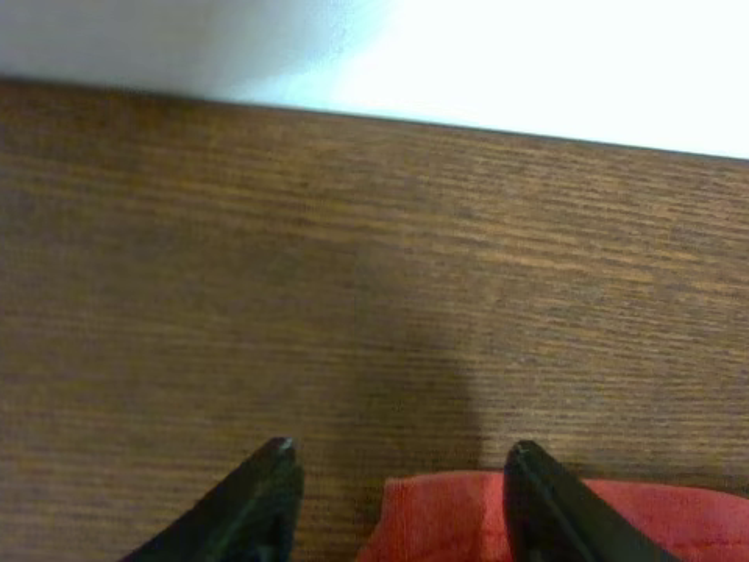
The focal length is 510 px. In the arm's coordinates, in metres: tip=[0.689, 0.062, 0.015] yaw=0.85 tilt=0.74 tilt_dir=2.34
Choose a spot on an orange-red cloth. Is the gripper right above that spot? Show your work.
Orange-red cloth: pixel (440, 525)
Where the gripper would land: (393, 462)
Error right in the image ~ 0.009 m
Error up in the image ~ -0.012 m
Image right, in the arm's axes = (cos(yaw), sin(yaw)) = (cos(0.85), sin(0.85)) = (0.660, 0.751)
Image up, in the arm's axes = (-sin(yaw), cos(yaw)) = (-0.751, 0.660)
Move = error right * image right + error up * image up = 0.009 * (0.660, 0.751) + (-0.012) * (-0.751, 0.660) = (0.015, -0.001) m
Target = tip + move = (0.689, 0.062) + (0.015, -0.001) = (0.704, 0.061) m
Length of the move = sqrt(0.015**2 + (-0.001)**2) = 0.015 m
Lined up (within 0.02 m)? 0.015 < 0.02, so yes
